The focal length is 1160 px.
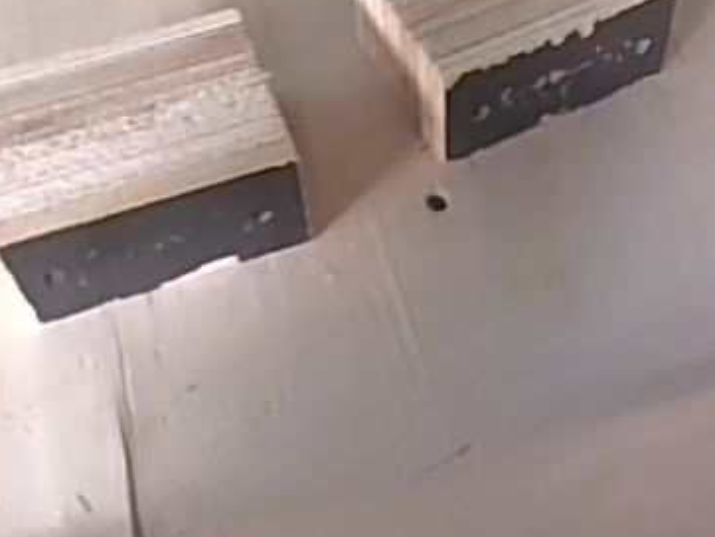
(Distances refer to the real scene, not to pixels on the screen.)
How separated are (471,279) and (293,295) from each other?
0.076 metres

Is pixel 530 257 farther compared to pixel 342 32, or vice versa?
pixel 342 32

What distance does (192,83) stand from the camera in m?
0.486

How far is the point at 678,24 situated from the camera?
22.47 inches

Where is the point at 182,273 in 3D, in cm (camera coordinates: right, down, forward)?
(-7.3, 0.2, 49.5)

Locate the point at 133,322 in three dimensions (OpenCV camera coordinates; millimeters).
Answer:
(-93, 23, 497)

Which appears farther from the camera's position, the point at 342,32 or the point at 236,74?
the point at 342,32

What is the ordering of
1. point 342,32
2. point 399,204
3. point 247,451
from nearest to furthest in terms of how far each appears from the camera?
point 247,451 → point 399,204 → point 342,32

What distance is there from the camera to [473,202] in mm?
517

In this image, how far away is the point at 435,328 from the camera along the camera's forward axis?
482 mm

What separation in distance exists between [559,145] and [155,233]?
0.188 m

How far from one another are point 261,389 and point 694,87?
0.251 m

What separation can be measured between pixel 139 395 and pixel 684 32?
315mm

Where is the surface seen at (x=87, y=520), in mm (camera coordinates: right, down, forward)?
(-101, 95, 448)

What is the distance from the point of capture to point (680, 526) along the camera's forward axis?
42.0 centimetres

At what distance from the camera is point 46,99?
19.17 inches

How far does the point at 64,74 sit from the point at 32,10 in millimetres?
131

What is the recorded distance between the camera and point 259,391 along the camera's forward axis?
47.6 cm

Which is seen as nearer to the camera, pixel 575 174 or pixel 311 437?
pixel 311 437

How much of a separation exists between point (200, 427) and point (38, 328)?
0.278 feet

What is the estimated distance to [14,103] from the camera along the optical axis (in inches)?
19.15

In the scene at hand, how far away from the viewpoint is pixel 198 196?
463mm

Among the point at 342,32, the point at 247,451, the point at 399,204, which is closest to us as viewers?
the point at 247,451
